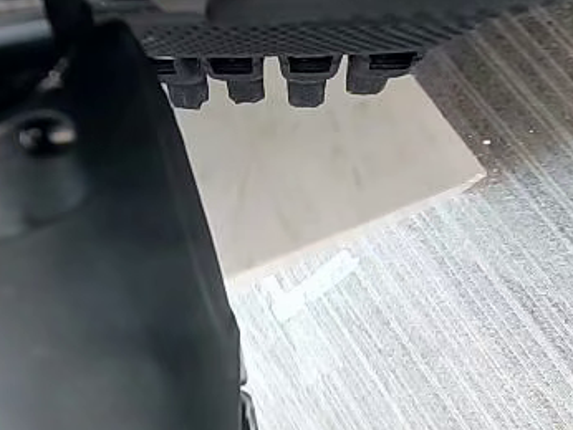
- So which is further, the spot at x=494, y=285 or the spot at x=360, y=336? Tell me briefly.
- The spot at x=360, y=336 is further.
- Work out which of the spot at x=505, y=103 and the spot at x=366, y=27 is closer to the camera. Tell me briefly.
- The spot at x=366, y=27 is in front.
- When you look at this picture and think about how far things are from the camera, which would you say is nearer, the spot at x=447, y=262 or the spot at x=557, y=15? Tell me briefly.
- The spot at x=557, y=15 is closer to the camera.
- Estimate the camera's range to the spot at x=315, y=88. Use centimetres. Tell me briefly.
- Around 12.6cm.
